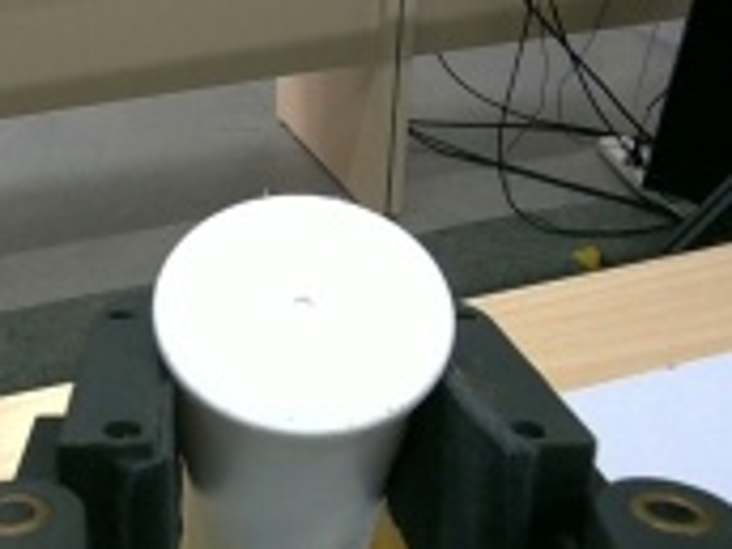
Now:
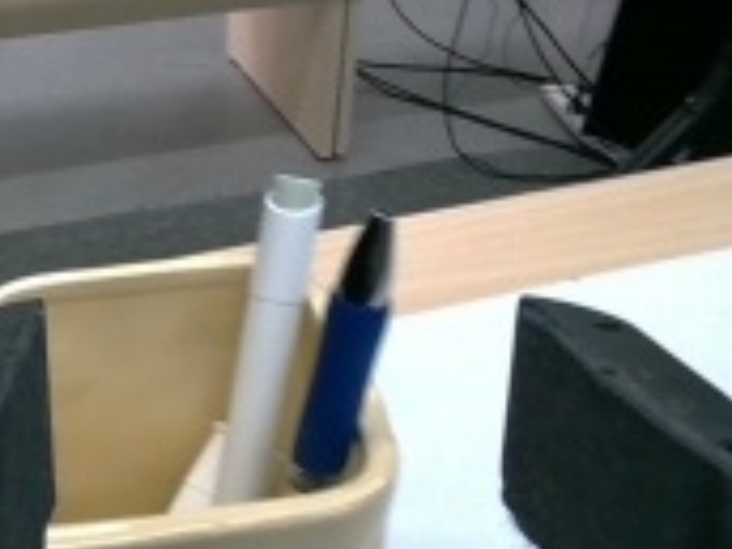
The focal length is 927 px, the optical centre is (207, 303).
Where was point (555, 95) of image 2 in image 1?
[613, 149]
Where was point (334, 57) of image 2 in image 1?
[385, 117]
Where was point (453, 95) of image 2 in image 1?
[507, 152]
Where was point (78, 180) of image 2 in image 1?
[131, 246]
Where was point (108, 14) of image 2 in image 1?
[159, 83]
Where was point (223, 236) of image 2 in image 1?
hidden
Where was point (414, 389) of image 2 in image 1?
hidden
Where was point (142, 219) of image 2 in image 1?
hidden
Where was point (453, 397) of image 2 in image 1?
hidden
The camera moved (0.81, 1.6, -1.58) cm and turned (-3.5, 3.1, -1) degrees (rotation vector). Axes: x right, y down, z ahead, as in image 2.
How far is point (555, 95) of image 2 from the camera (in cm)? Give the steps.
Same point in image 1: (613, 149)
Lens distortion: small
Corrected for the turn = (613, 149) rotated by (3.5, -3.1, 1) degrees = (562, 101)
Shift in x = 562 - 555 = 7 px, too small to triangulate
Depth by eye ≈ 197.2 cm
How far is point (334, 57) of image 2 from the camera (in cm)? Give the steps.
Same point in image 1: (385, 117)
Lens distortion: small
Corrected for the turn = (385, 117) rotated by (3.5, -3.1, 1) degrees = (339, 62)
Shift in x = 339 - 334 = 5 px, too small to triangulate
Depth by eye ≈ 171.0 cm
